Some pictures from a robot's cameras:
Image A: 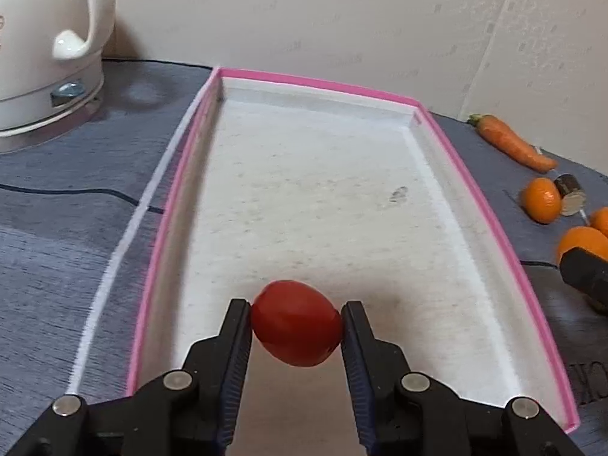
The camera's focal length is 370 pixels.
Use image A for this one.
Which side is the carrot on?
right
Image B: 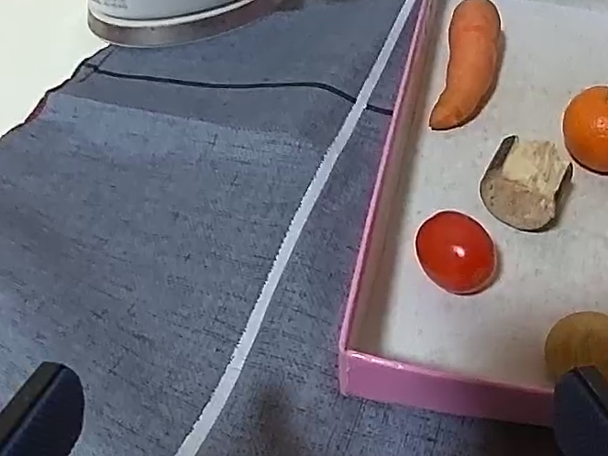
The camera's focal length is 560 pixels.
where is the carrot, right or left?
right
